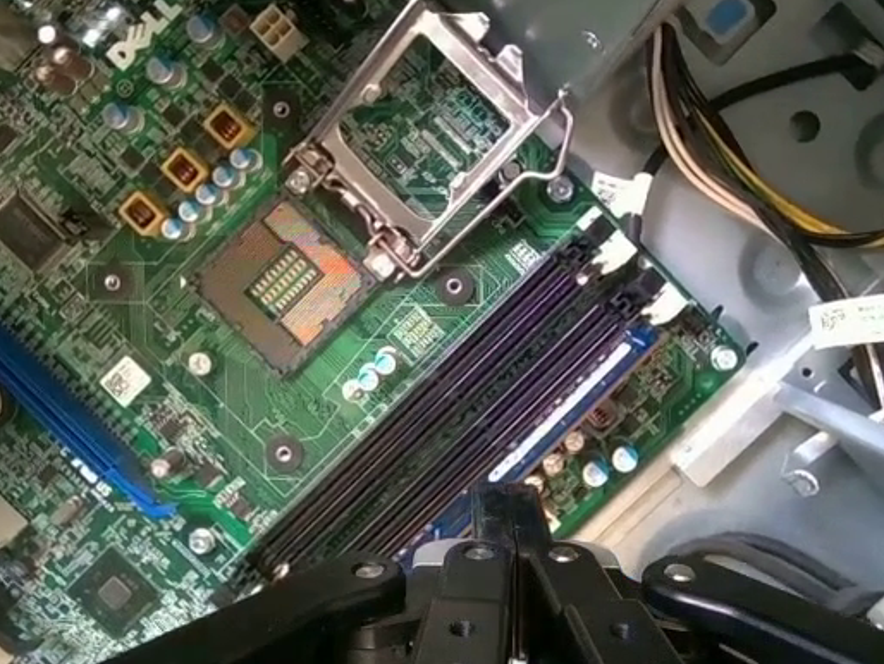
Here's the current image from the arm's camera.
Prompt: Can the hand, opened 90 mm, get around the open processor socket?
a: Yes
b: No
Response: a

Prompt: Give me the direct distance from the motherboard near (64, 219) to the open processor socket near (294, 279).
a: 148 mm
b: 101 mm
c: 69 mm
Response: c

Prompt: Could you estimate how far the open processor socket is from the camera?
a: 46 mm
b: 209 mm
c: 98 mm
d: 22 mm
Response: b

